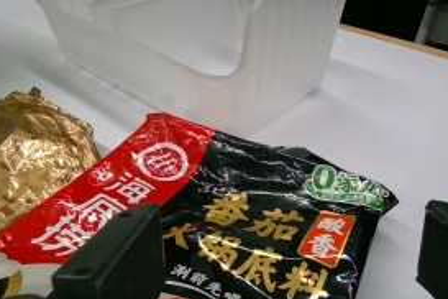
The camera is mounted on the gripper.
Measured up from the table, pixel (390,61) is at 0.0 centimeters.
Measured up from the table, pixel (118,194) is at 2.9 centimeters.
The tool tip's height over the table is 6.7 centimeters.
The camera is 15.1 centimeters above the table.
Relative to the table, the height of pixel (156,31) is 3.7 centimeters.
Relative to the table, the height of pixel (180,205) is 2.3 centimeters.
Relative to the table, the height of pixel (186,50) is 1.5 centimeters.
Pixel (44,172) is 3.4 centimeters above the table.
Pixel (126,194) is 2.8 centimeters above the table.
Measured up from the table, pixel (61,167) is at 3.2 centimeters.
